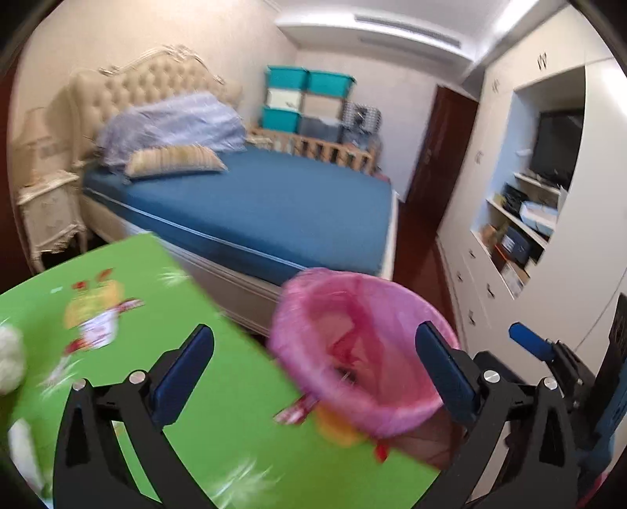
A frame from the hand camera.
Q: Which of the pink-lined bin at (364,352) and the bed at (274,211) is at the front, depth-wise?
Options: the bed | the pink-lined bin
A: the pink-lined bin
Q: What's the distance from my viewpoint to the green table at (220,415)?
Options: 25.1 cm | 36.1 cm | 12.2 cm | 17.5 cm
A: 17.5 cm
Q: Check which of point (298,108) and point (121,346) is farther from the camera.
Options: point (298,108) | point (121,346)
A: point (298,108)
Q: how far point (279,92) from the green table at (220,415)
Options: 591.0 cm | 356.7 cm
A: 356.7 cm
Q: How far into the scene is point (296,288), counting from the camera?
Options: 7.0 cm | 29.7 cm | 61.1 cm | 14.4 cm
A: 29.7 cm
Q: Seen from the camera, which is farther off, point (277,72) or point (126,148)?
Options: point (277,72) | point (126,148)
A: point (277,72)
Q: Point (334,96) — depth?
Options: 529.7 cm | 125.6 cm | 258.0 cm | 61.2 cm
A: 258.0 cm
Q: Guess how far point (279,92) is from the lens.
Options: 590.0 cm | 402.6 cm | 864.8 cm | 274.7 cm
A: 274.7 cm
